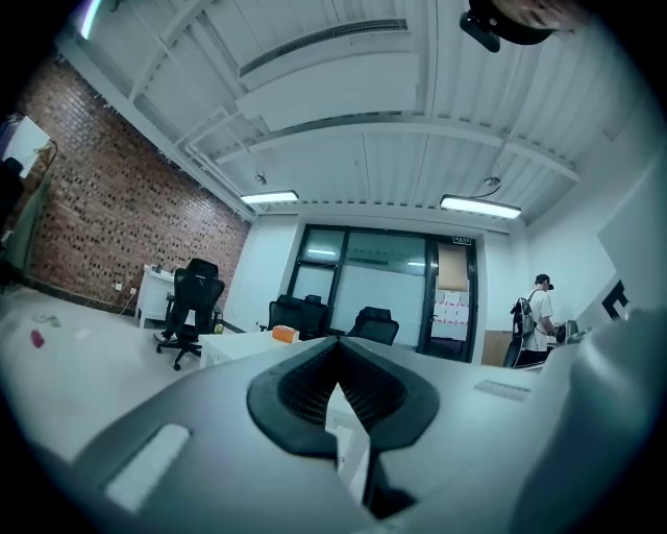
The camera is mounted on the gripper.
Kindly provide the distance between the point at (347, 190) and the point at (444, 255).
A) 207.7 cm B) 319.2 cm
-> A
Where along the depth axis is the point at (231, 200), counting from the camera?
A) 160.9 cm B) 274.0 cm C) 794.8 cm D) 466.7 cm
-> B
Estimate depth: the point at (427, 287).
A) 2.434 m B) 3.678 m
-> A
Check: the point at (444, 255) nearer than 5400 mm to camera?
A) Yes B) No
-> A
